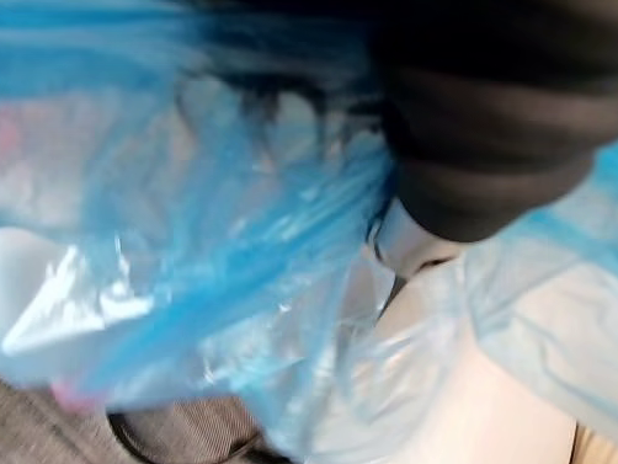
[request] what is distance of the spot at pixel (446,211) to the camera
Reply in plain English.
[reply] In camera coordinates, the spot at pixel (446,211) has a depth of 7.8 centimeters.
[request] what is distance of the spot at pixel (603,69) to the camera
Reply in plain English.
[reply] In camera coordinates, the spot at pixel (603,69) has a depth of 5.1 centimeters.
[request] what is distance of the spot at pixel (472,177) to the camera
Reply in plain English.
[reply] In camera coordinates, the spot at pixel (472,177) has a depth of 7.1 centimeters.
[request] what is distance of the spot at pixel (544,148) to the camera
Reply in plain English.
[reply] In camera coordinates, the spot at pixel (544,148) has a depth of 6.2 centimeters.
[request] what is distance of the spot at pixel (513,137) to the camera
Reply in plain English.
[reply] In camera coordinates, the spot at pixel (513,137) has a depth of 6.1 centimeters.
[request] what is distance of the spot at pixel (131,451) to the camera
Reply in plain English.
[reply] In camera coordinates, the spot at pixel (131,451) has a depth of 55.8 centimeters.
